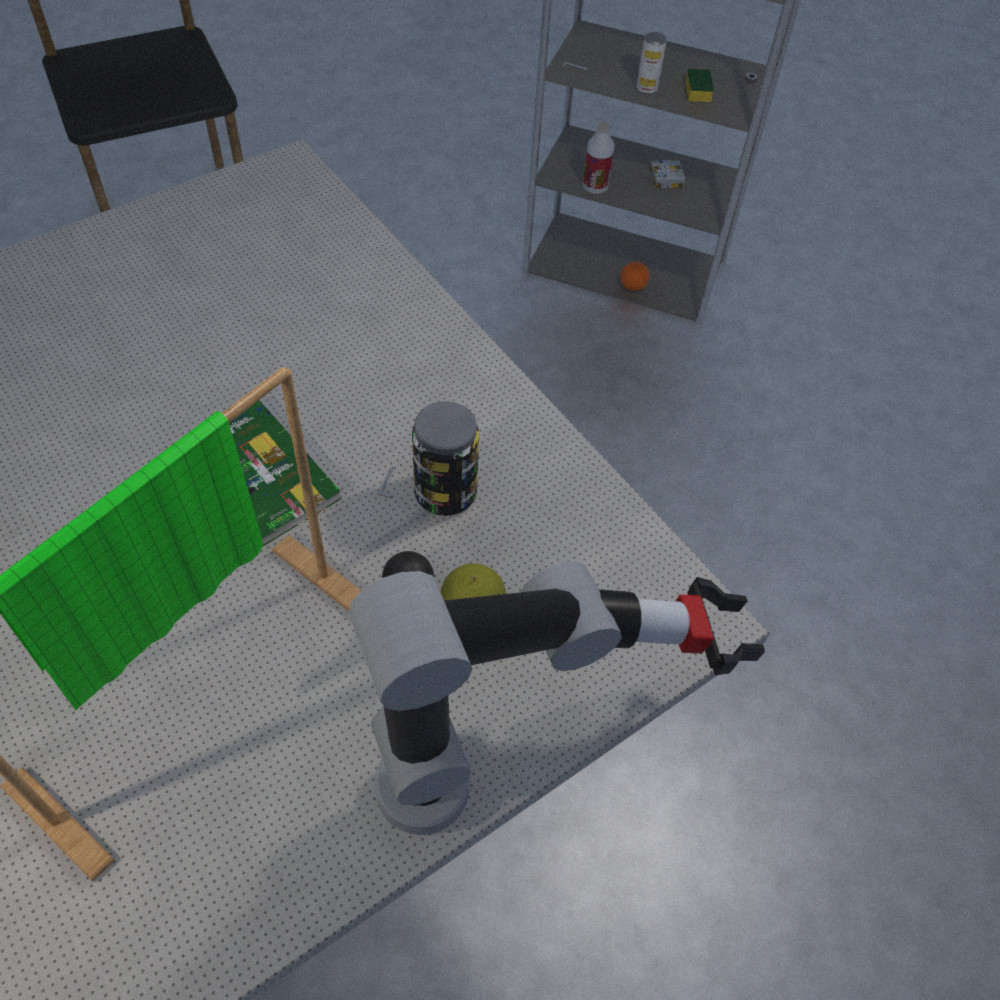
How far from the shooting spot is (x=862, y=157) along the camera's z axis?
3.412 meters

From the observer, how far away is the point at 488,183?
3249mm

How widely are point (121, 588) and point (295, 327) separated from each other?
715mm

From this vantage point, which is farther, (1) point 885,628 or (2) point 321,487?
(1) point 885,628

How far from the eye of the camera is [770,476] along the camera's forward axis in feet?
8.567

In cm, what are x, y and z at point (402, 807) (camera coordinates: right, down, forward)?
(-10.8, 34.0, 112.4)

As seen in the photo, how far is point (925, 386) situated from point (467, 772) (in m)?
2.222

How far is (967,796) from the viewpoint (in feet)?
7.021

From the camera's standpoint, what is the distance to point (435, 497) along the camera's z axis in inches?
53.35

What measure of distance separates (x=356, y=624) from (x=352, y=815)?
383 millimetres

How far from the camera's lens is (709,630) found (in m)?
1.123

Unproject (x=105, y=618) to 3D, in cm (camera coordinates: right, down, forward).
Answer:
(-37.7, 11.3, 97.3)

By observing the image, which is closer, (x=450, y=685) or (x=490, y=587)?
(x=450, y=685)

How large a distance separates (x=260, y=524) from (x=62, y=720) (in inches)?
13.28

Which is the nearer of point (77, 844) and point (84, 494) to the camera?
point (77, 844)

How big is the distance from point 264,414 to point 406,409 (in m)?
0.205

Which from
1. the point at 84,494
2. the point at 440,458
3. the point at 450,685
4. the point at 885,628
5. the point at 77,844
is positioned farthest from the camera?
the point at 885,628

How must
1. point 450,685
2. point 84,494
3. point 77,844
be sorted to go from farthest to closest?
point 84,494
point 77,844
point 450,685

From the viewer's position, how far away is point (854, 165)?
3.385 m

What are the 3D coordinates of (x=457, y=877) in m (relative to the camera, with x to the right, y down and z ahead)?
(-0.084, 0.742, 2.000)

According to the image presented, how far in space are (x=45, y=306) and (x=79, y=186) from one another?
5.913 feet

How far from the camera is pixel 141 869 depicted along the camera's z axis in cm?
110.8

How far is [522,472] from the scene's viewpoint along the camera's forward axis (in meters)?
1.443
